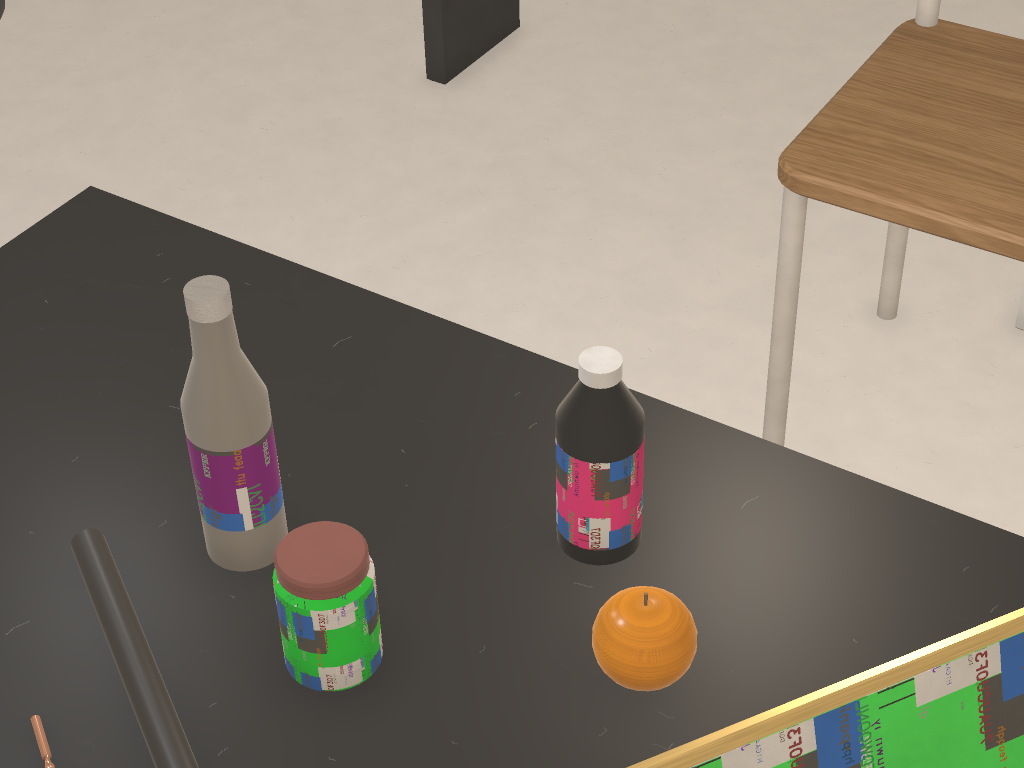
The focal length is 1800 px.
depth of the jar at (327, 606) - 1.15 m
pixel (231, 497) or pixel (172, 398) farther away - Pixel (172, 398)
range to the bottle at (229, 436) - 1.22 m
